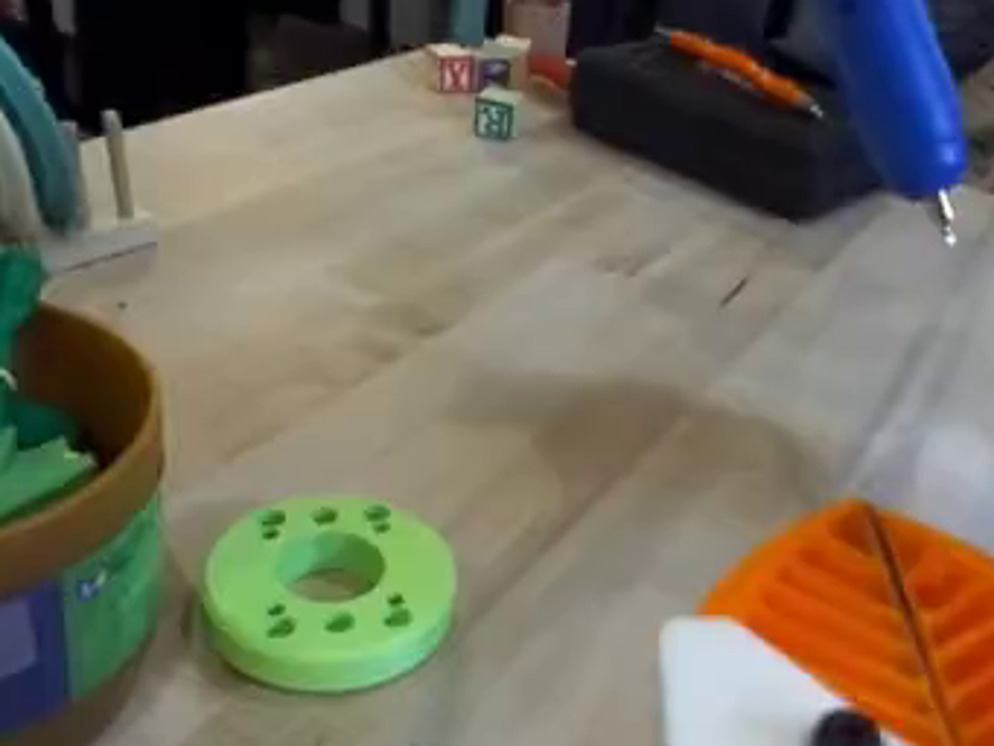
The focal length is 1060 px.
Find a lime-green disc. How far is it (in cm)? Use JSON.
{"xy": [327, 578], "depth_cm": 39.8}
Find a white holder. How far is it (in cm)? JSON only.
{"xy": [103, 237], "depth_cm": 57.1}
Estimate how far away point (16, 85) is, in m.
0.503
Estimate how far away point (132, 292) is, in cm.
55.2
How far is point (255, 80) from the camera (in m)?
2.486
